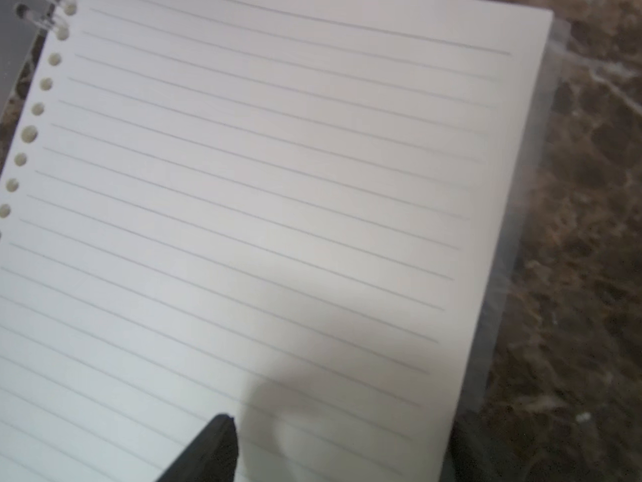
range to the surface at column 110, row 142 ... 129 millimetres.
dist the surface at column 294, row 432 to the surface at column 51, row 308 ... 95 millimetres.
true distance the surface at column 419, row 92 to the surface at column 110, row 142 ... 113 millimetres.
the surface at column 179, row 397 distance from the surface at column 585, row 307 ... 127 millimetres.
